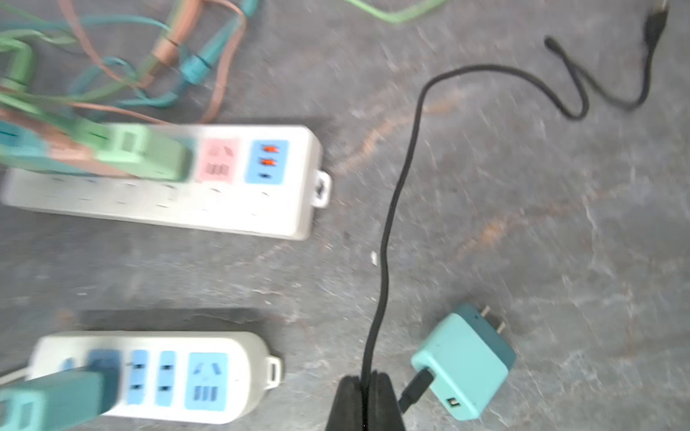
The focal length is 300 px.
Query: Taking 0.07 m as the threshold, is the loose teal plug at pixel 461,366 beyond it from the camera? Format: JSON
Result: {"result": true}
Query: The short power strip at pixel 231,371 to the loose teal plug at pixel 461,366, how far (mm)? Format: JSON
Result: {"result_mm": 147}
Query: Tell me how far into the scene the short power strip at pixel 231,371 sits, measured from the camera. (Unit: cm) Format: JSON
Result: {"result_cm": 20.2}
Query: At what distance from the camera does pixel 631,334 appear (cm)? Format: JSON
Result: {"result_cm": 16.7}
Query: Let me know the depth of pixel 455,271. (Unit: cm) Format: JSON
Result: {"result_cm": 20.3}
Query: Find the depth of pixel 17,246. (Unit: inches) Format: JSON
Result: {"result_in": 12.7}
